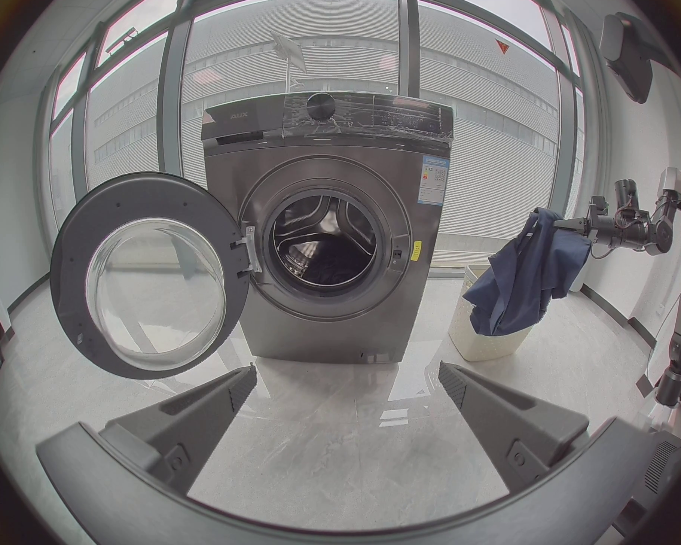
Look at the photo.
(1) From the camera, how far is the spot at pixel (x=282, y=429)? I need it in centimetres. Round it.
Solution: 48 cm
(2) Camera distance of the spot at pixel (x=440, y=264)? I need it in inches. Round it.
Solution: 54 in
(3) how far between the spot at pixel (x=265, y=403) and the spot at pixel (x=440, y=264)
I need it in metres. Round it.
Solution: 1.40 m
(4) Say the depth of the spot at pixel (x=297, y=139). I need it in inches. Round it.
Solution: 14 in
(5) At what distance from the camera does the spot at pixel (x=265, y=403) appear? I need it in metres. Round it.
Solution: 0.55 m
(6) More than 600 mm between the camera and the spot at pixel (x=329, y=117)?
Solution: No
